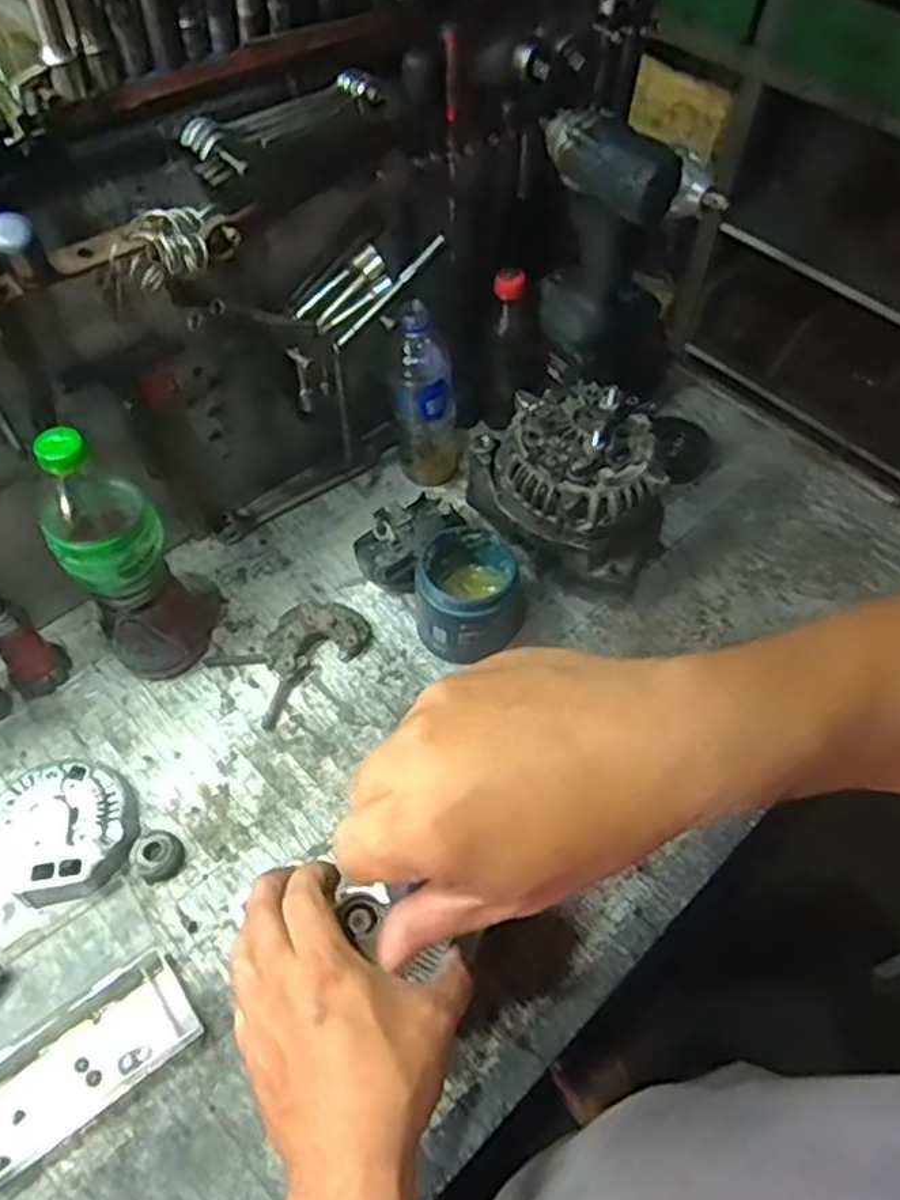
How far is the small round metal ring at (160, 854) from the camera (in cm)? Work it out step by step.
Opposite edges: (129, 857), (185, 857)
True size ≈ 4.5 cm
Apparent size = 185 - 129 = 56 px
Focal length ≈ 800 px
Depth = focal length × true size / apparent size = 800 × 4.5 / 56 = 64.3 cm
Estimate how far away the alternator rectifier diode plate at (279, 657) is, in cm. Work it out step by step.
Opposite edges: (260, 723), (371, 629)
True size ≈ 13.7 cm
Apparent size = √((371 - 260)² + (723 - 629)²) = 145 px
Depth = focal length × true size / apparent size = 800 × 13.7 / 145 = 75.6 cm
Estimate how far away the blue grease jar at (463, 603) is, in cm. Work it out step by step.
Opposite edges: (465, 524), (465, 665)
True size ≈ 13.2 cm
Apparent size = 665 - 524 = 141 px
Depth = focal length × true size / apparent size = 800 × 13.2 / 141 = 74.9 cm
